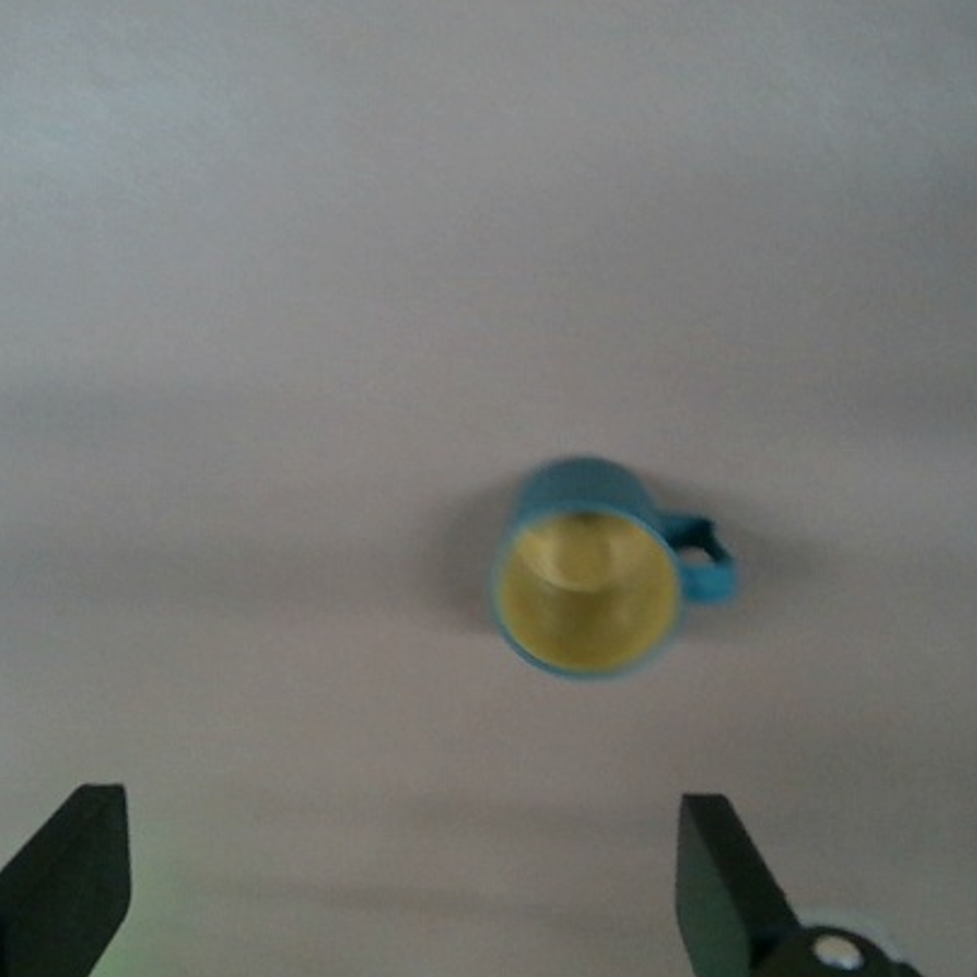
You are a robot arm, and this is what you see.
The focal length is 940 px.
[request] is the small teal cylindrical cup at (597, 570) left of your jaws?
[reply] No
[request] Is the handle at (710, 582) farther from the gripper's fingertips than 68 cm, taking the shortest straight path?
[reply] No
